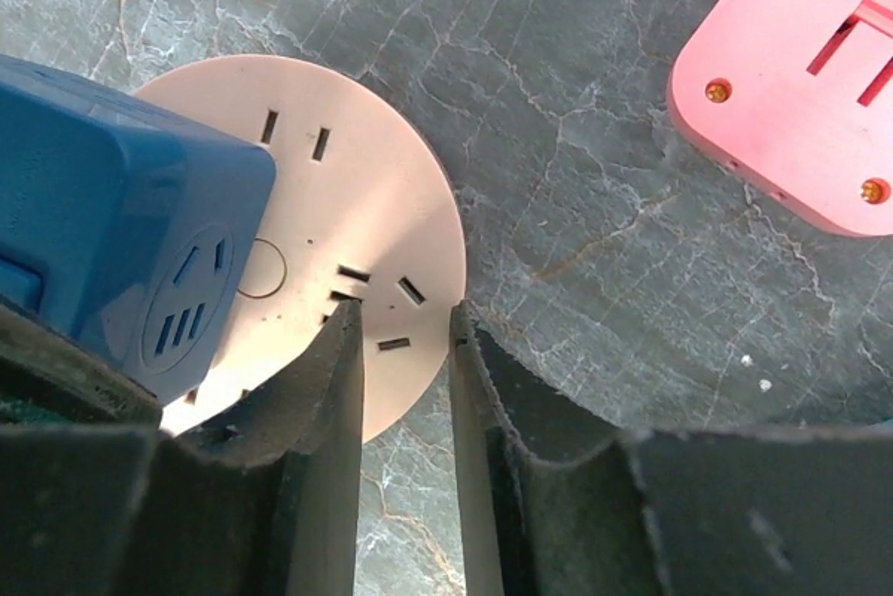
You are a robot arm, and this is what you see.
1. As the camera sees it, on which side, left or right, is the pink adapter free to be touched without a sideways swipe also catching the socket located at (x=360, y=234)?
right
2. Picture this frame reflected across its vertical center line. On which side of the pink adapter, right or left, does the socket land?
right
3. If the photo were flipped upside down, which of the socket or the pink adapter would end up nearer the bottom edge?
the pink adapter
